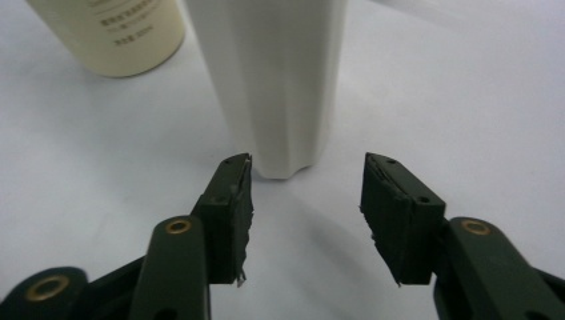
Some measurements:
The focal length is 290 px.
Input: Need to know if point (536, 163) is further from the camera than the white bottle at (276, 80).
Output: Yes.
Input: please estimate depth for point (519, 147)
(in inches)
Output: Somewhere near 6.0 inches.
Input: need distance point (519, 147) to the white bottle at (276, 80)
(in inches)
Output: Estimated: 5.5 inches.
